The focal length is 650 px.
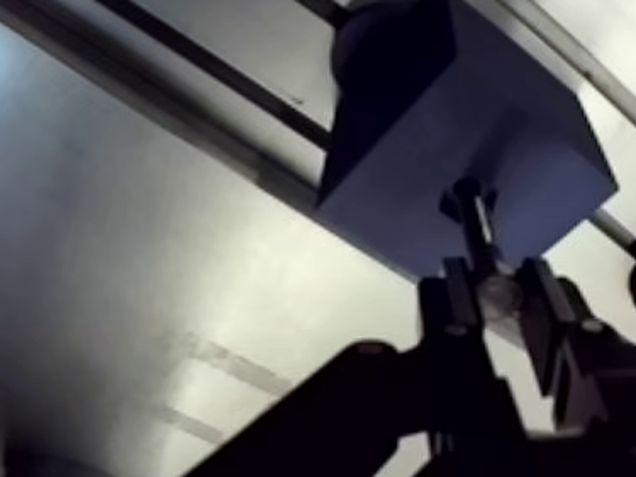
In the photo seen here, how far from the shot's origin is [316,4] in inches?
9.85

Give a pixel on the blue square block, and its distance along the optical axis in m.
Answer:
(411, 116), 0.196 m

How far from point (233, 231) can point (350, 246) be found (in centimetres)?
5.6

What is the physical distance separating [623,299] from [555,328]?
0.708 feet

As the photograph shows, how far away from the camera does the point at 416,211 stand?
21.8 cm

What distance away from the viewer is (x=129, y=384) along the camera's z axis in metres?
0.400

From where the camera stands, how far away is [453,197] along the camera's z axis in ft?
0.696

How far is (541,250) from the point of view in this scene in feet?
0.727

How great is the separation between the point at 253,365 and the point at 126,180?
0.444 feet

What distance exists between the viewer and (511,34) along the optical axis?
0.796ft

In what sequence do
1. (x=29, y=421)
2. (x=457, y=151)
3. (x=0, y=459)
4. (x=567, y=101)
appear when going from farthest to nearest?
1. (x=0, y=459)
2. (x=29, y=421)
3. (x=567, y=101)
4. (x=457, y=151)

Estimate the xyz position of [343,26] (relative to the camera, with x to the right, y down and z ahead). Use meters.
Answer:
(0.009, -0.082, 0.242)

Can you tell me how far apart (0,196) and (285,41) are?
0.173 meters

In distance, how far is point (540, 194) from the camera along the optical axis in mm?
208

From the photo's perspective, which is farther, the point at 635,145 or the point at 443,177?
the point at 635,145

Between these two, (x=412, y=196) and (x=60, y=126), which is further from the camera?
(x=60, y=126)

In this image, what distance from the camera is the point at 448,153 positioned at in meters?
0.202

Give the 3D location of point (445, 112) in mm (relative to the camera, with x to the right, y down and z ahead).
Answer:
(39, -38, 194)
